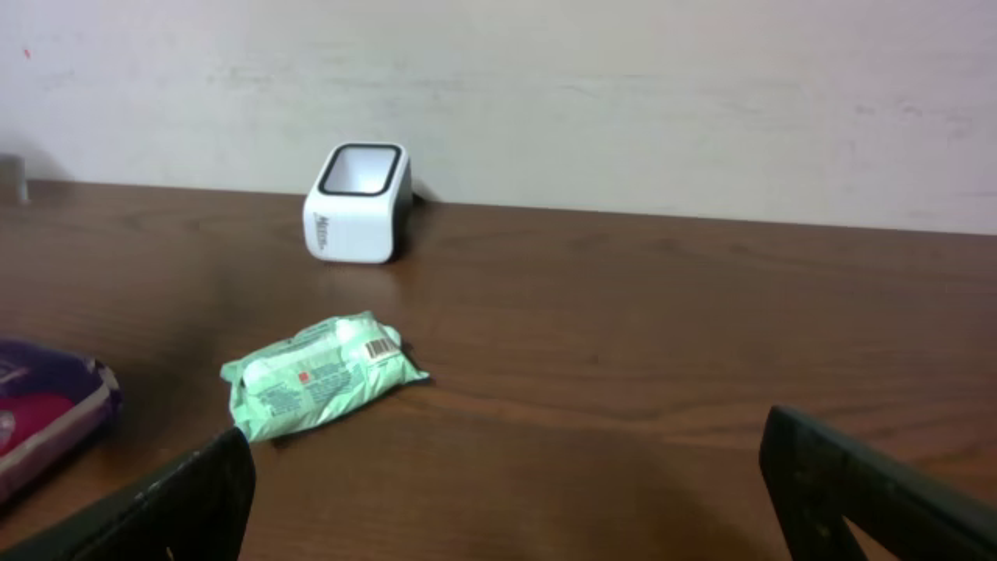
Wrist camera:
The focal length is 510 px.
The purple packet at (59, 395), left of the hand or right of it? From what I can see, left.
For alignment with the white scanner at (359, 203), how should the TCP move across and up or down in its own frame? The gripper should go 0.128 m left and 0.061 m down.
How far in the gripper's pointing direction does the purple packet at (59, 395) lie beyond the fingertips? Approx. 0.152 m.
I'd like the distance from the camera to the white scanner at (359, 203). Its depth is about 0.470 m.
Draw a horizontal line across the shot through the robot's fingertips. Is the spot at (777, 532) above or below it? In the shot, the spot at (777, 532) is below the robot's fingertips.
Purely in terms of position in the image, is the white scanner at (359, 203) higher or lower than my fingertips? The white scanner at (359, 203) is higher in the image.
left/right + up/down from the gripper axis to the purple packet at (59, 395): Go 0.242 m left and 0.103 m down.
